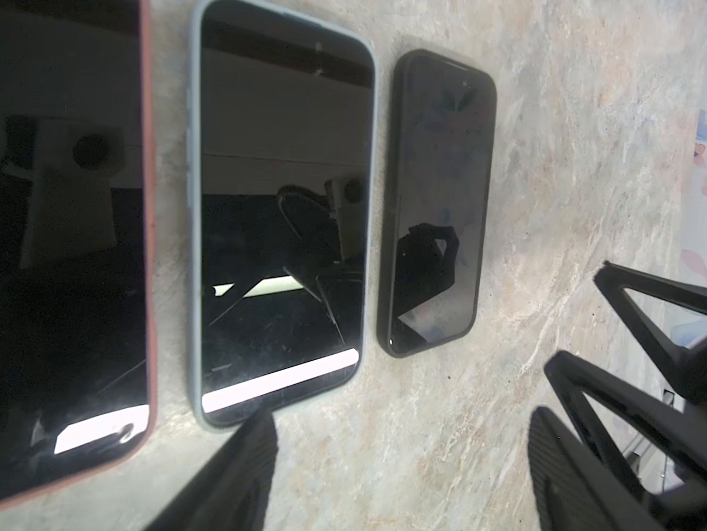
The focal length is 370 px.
In the wrist camera view, aligning the jaws with the black phone near (442, 109) takes a move of 24 millimeters to the right and 48 millimeters up.
Along the gripper's pointing direction, the matte dark phone case near (387, 266) lies ahead of the fingertips by 97 millimeters.
Seen from the wrist camera, the matte dark phone case near (387, 266) is offset from the fingertips by 5 millimeters to the left.
